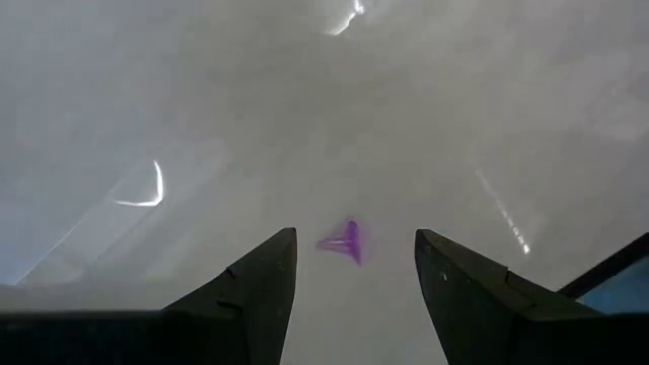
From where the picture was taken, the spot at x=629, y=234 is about 19.6 cm away.
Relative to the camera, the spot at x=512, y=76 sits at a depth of 14.1 cm.
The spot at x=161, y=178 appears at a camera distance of 14.0 cm.
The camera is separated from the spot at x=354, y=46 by 12.7 cm.
